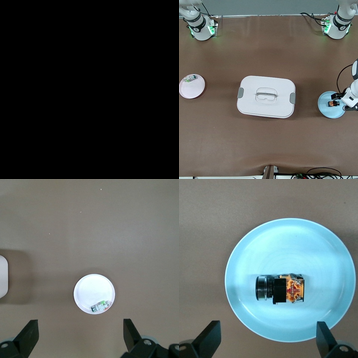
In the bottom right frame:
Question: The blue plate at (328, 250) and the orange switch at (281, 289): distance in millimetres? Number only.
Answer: 86

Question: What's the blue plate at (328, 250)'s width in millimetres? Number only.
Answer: 185

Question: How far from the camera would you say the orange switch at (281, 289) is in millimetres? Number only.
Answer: 222

